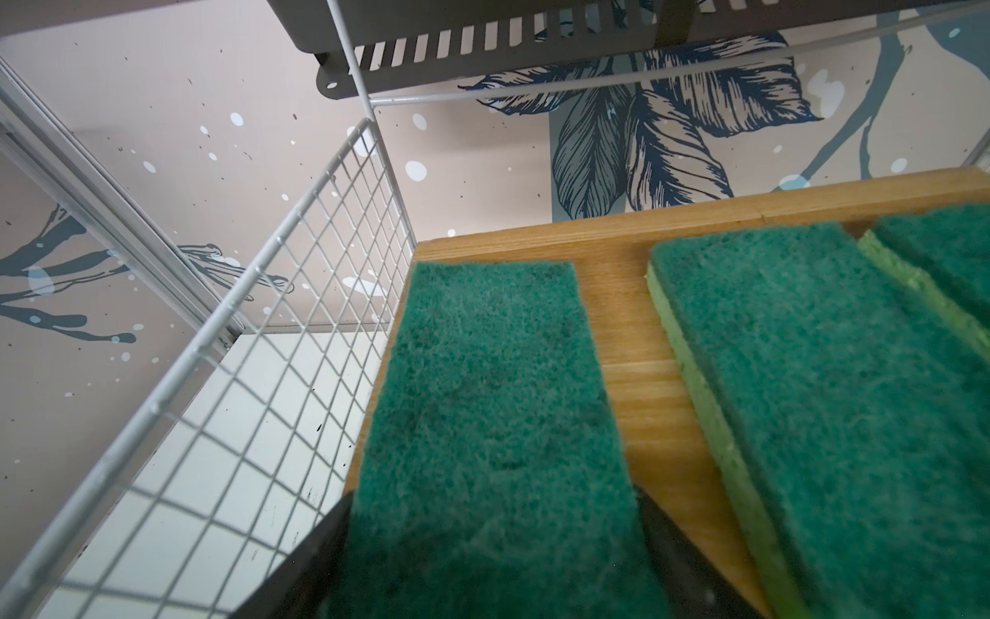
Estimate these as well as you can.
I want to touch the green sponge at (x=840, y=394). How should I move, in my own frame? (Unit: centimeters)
Travel 9.3 centimetres to the right, 2.6 centimetres up and 0.9 centimetres forward.
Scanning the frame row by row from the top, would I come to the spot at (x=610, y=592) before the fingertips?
No.
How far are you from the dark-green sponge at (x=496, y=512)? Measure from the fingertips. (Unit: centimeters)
About 1.1 centimetres from the dark-green sponge at (x=496, y=512).
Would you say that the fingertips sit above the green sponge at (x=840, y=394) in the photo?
No.
